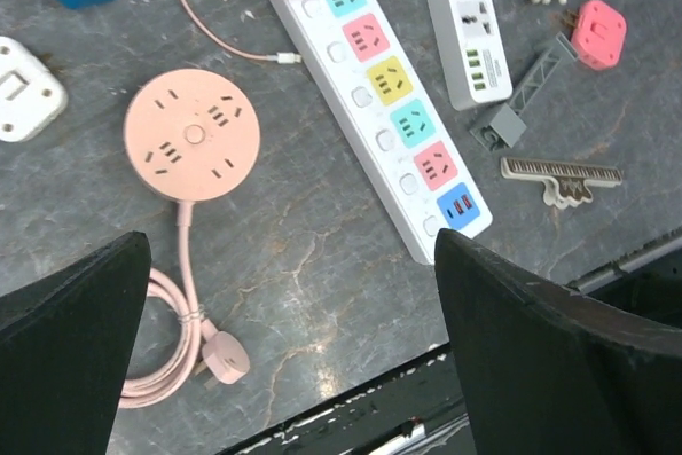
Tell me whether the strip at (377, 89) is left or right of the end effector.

right

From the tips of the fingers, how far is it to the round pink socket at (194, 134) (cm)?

24.0

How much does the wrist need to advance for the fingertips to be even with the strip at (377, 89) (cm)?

24.5

